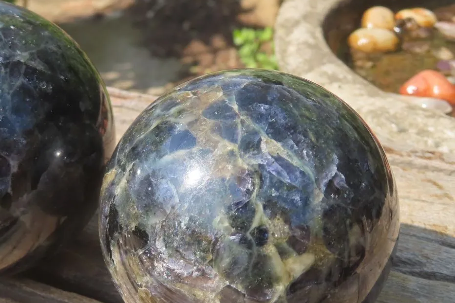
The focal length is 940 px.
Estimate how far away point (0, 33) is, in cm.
24.2
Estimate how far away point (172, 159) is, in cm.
22.3
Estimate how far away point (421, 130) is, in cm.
30.8
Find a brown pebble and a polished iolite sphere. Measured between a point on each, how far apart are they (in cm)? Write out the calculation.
Brown pebble: pixel (373, 40), depth ≈ 38.9 cm
Polished iolite sphere: pixel (248, 216), depth ≈ 21.6 cm
Offset across the image ≈ 10.0 cm
Depth offset = 38.9 − 21.6 = 17.3 cm
Distance = √(offset across the image² + depth offset²) = √(10.0² + 17.3²) = 20.0 cm
